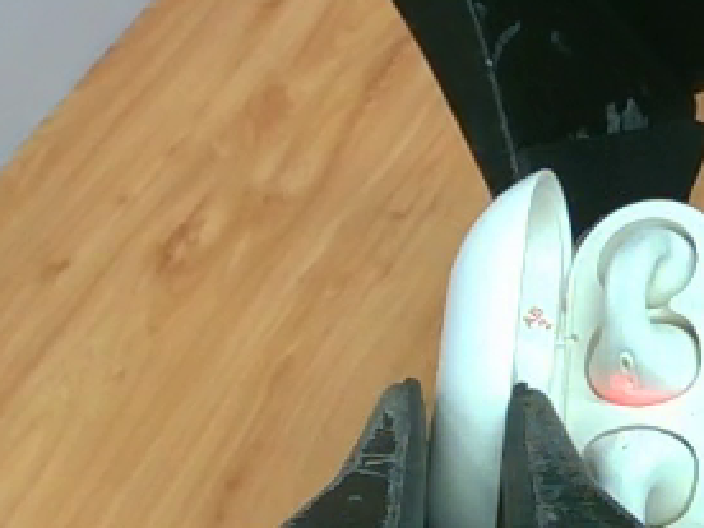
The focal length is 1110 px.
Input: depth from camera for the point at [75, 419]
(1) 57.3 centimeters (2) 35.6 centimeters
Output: (1) 57.3 centimeters
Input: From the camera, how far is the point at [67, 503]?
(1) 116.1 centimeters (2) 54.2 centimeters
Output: (2) 54.2 centimeters
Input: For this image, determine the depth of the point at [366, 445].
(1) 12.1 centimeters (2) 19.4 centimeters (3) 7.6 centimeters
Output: (1) 12.1 centimeters
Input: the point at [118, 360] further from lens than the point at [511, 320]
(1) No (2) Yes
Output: (2) Yes
